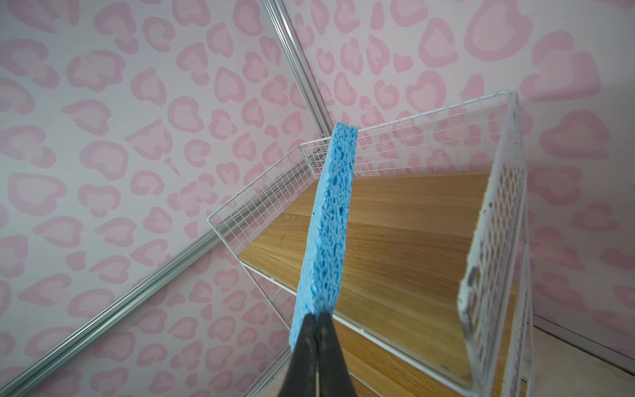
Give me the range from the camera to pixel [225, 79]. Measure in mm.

519 millimeters

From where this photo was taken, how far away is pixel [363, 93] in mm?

497 millimeters

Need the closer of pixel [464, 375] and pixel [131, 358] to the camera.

pixel [464, 375]

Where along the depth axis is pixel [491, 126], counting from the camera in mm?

342 millimeters

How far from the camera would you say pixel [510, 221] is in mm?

159 millimeters

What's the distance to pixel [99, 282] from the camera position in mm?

460 millimeters

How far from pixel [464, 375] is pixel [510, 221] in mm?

104 millimeters

